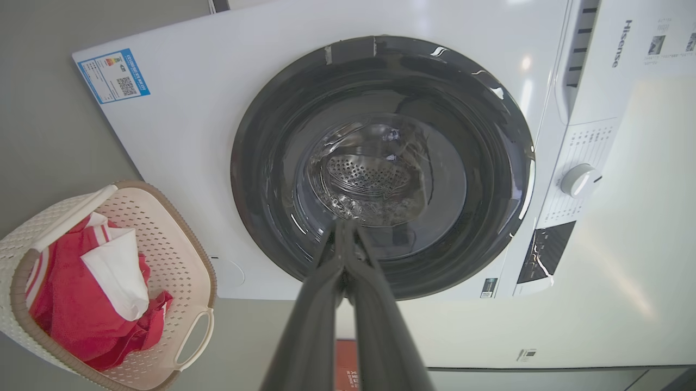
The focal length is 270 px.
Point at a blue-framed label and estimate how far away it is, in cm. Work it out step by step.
Location: (110, 71)
Edges: (106, 54), (120, 100)
Apparent size = sqrt((120 - 106)^2 + (100 - 54)^2) = 48 px
Real size ≈ 6.8 cm
Distance from the camera = focal length * real size / apparent size = 270 * 6.8 / 48 = 38.2 cm
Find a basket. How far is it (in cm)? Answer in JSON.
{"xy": [129, 201], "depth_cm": 41.4}
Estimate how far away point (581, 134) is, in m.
0.373
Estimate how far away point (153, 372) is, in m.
0.409
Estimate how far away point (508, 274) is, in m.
0.541
